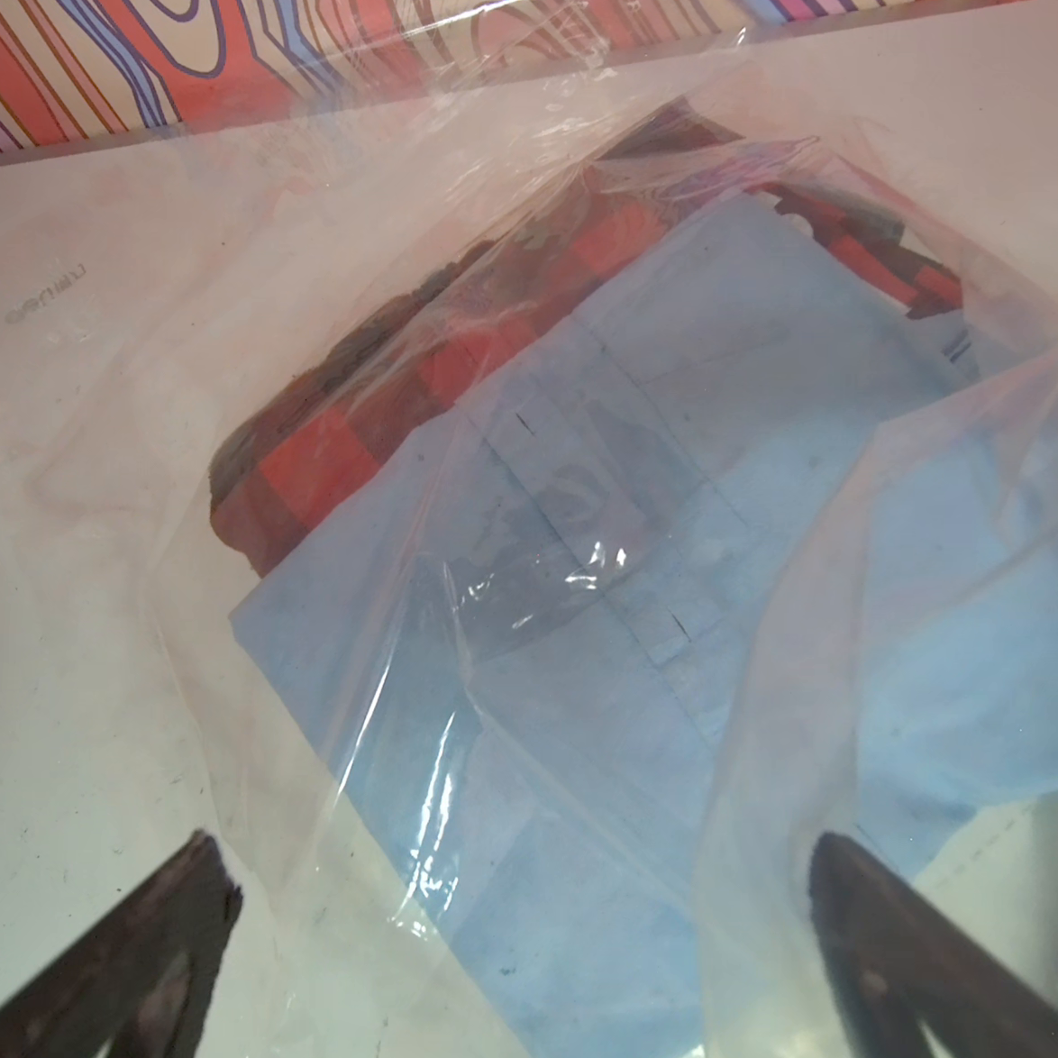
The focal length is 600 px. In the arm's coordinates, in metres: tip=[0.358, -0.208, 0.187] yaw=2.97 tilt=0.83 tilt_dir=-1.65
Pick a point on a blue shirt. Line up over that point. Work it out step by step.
Blue shirt: pixel (581, 608)
Spot straight below the gripper: (551, 816)
Error right in the image ≈ 0.014 m
Error up in the image ≈ 0.064 m
Image right, in the arm's axes = (cos(yaw), sin(yaw)) = (cos(2.97), sin(2.97)) = (-0.985, 0.171)
Image up, in the arm's axes = (-sin(yaw), cos(yaw)) = (-0.171, -0.985)
Move = error right × image right + error up × image up = 0.014 × (-0.985, 0.171) + 0.064 × (-0.171, -0.985) = (-0.025, -0.061) m
Goal = tip + move = (0.358, -0.208) + (-0.025, -0.061) = (0.333, -0.269) m
Distance to move = √((-0.025)² + (-0.061)²) = 0.066 m
Lined up to begin with (within 0.02 m)? 0.066 ≥ 0.02, so no
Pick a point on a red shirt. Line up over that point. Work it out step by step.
Red shirt: pixel (321, 468)
Spot straight below the gripper: (551, 816)
Error right in the image ≈ -0.088 m
Error up in the image ≈ 0.122 m
Image right, in the arm's axes = (cos(yaw), sin(yaw)) = (cos(2.97), sin(2.97)) = (-0.985, 0.171)
Image up, in the arm's axes = (-sin(yaw), cos(yaw)) = (-0.171, -0.985)
Move = error right × image right + error up × image up = -0.088 × (-0.985, 0.171) + 0.122 × (-0.171, -0.985) = (0.066, -0.135) m
Goal = tip + move = (0.358, -0.208) + (0.066, -0.135) = (0.424, -0.343) m
Distance to move = √(0.066² + (-0.135)²) = 0.150 m
Lined up to begin with (within 0.02 m)? 0.150 ≥ 0.02, so no
